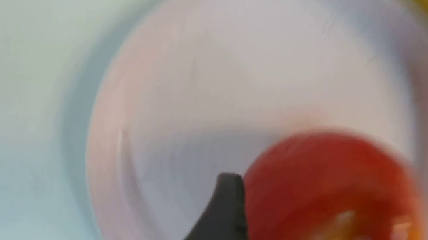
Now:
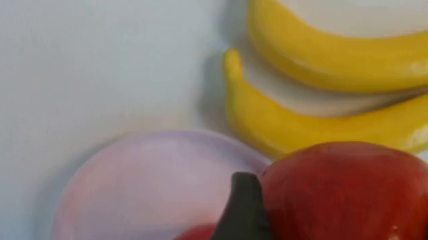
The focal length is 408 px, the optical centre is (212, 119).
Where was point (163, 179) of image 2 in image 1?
[261, 36]
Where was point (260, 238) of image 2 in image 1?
on the gripper
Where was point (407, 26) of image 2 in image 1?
out of view
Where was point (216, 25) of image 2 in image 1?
out of view
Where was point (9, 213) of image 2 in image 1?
[37, 49]
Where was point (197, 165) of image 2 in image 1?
[316, 24]
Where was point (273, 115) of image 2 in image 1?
out of view
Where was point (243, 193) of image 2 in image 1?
on the gripper
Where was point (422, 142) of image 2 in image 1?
out of view
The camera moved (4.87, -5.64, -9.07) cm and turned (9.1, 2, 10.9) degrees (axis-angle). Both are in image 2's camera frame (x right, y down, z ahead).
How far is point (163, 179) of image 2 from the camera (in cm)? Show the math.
Match in image 1: (261, 36)
Lens distortion: small
Corrected for the turn = (261, 36) rotated by (-9.1, -2, -10.9) degrees = (236, 95)
Disparity in y = 95 - 179 = -84 px
Pixels from centre = 95 - 119 = -24 px
Depth = (focal length * move down - pixels from centre * move ahead) / disparity = (408 * (-5.64) - (-24) * (-9.07)) / (-84) = (-2301.12 - 217.68) / (-84) = -2518.8 / (-84) = 30.0 cm
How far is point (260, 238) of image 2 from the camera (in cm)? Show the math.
Match in image 1: it moves with the camera, so can't triangulate
Depth ~ 7.7 cm
